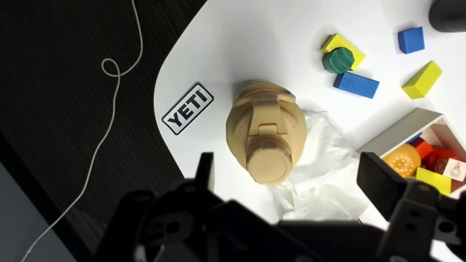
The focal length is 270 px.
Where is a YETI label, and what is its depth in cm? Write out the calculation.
Location: (188, 108)
Edges: (168, 127), (207, 89)
Apparent span = √((207 - 168)² + (127 - 89)²) = 54 px
True span ≈ 10.2 cm
Distance from the camera = focal length × true span / apparent span = 270 × 10.2 / 54 = 51.0 cm
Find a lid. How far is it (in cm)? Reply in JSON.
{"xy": [270, 165], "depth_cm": 22.0}
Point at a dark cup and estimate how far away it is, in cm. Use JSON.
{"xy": [451, 16], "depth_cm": 38.6}
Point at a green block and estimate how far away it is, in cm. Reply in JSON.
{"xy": [339, 60], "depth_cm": 41.6}
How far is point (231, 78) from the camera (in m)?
0.469
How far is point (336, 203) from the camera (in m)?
0.466
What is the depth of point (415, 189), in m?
0.113
